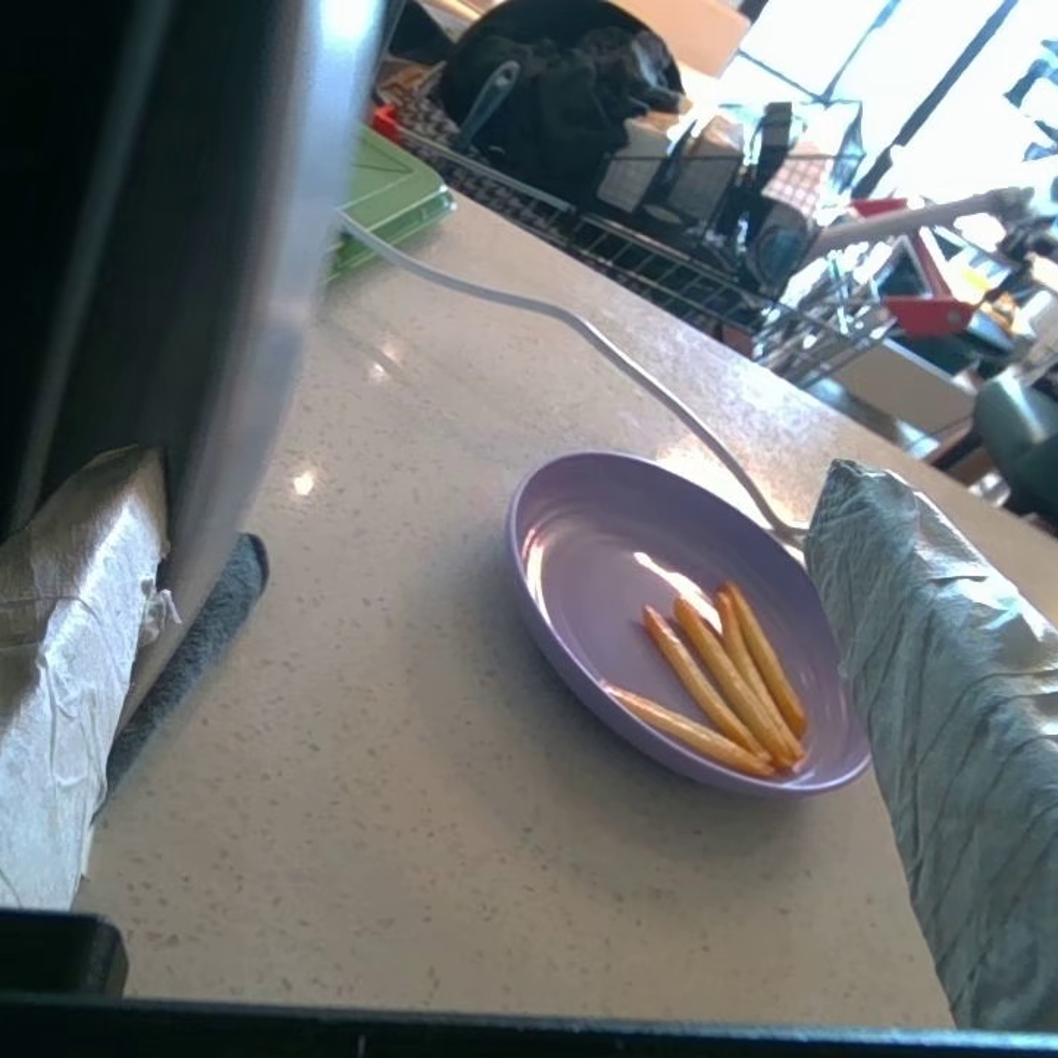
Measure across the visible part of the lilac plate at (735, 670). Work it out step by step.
Physical size ≈ 18.9 cm
Edges: (520, 488), (859, 775)
Size in pixels = √((859 - 520)² + (775 - 488)²) = 444 px
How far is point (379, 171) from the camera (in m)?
0.64
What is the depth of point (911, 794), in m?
0.10
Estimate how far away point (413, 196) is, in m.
0.63
